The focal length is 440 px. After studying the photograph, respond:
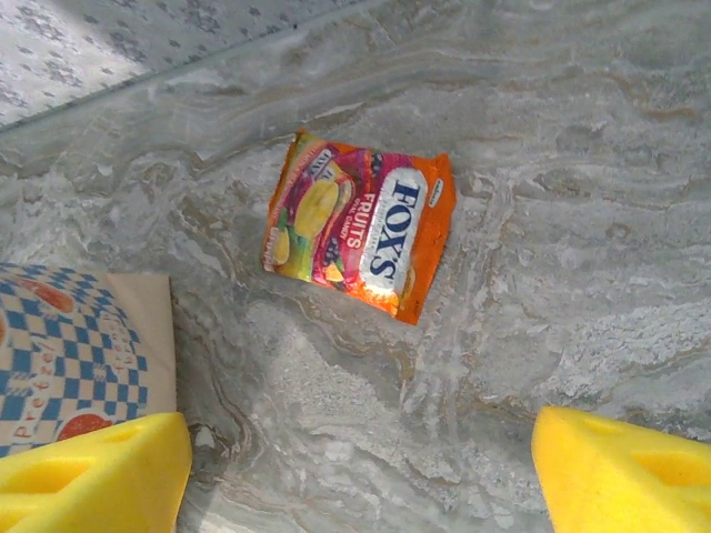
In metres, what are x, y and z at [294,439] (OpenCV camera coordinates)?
(-0.051, 0.141, 0.354)

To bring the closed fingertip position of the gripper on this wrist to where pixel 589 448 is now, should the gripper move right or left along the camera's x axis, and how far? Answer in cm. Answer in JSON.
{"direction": "right", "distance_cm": 3.8}

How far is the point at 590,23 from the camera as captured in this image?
337mm

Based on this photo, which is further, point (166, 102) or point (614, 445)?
point (166, 102)

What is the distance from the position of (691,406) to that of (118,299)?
0.415m

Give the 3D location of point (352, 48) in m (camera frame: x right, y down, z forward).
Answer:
(-0.004, -0.216, 0.426)

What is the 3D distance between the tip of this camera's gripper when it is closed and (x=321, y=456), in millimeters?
275

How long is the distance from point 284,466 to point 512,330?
211 millimetres

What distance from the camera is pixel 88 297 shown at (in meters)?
0.313

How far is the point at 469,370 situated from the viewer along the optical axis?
0.314m

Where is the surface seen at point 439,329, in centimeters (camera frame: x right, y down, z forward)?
(6.2, 4.7, 32.9)

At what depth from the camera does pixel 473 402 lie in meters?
0.307

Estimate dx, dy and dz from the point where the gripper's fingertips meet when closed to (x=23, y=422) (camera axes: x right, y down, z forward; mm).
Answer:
(-172, 44, 127)

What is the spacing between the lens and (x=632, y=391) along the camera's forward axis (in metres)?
0.272

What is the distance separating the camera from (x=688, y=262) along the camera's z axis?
276mm

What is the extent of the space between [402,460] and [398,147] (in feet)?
0.836

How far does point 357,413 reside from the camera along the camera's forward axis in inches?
13.33

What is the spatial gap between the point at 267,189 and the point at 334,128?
0.089 meters

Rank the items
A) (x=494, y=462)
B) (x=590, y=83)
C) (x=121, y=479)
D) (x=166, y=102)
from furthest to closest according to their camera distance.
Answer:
(x=166, y=102)
(x=590, y=83)
(x=494, y=462)
(x=121, y=479)

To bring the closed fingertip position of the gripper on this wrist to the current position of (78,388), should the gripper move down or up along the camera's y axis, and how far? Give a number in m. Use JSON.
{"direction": "down", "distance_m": 0.037}

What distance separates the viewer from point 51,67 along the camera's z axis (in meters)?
0.551

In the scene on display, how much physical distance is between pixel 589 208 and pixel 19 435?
37.2 centimetres

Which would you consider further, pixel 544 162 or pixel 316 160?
pixel 316 160

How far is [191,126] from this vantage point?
49.3 cm

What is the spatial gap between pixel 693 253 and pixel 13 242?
0.744 m

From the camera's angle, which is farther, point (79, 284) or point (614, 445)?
point (79, 284)

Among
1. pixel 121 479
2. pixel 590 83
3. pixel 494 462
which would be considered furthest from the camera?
pixel 590 83
